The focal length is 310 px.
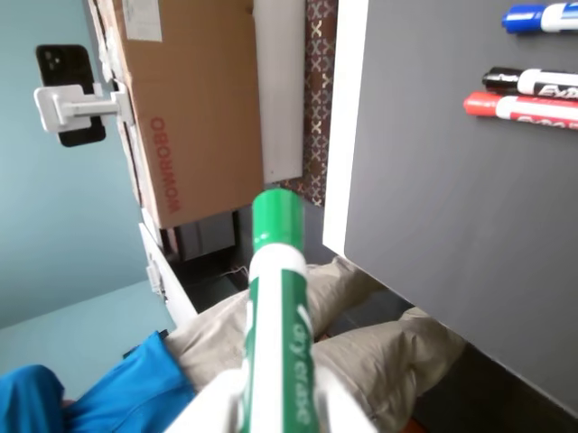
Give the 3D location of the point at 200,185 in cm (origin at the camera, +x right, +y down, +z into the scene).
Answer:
(-20.5, -8.4, 74.3)

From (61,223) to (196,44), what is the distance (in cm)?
185.5

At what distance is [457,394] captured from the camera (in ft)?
3.917

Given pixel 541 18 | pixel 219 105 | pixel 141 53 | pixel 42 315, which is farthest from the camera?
pixel 42 315

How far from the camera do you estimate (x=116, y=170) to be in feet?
6.667

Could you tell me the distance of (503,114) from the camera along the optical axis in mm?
262

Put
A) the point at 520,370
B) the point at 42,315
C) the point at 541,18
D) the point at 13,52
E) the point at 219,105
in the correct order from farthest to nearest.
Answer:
the point at 42,315 > the point at 13,52 > the point at 219,105 > the point at 520,370 > the point at 541,18

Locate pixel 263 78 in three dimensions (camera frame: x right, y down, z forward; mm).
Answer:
(-57, -341, 750)

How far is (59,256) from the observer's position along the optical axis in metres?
2.012

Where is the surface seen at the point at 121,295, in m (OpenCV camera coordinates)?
(-1.150, 0.518, 2.183)

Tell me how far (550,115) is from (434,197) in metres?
0.128

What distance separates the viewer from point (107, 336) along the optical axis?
73.16 inches

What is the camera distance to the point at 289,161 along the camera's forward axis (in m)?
0.892

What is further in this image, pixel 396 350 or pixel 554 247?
pixel 396 350

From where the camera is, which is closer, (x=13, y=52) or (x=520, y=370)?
(x=520, y=370)

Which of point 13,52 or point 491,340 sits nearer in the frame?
point 491,340

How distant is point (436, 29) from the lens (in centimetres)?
29.2

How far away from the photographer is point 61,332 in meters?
1.892

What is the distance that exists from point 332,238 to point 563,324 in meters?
0.318

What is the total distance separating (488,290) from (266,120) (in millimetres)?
635

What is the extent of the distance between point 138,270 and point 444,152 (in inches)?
94.03

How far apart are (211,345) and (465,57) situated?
652 millimetres

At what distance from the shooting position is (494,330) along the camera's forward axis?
1.068ft
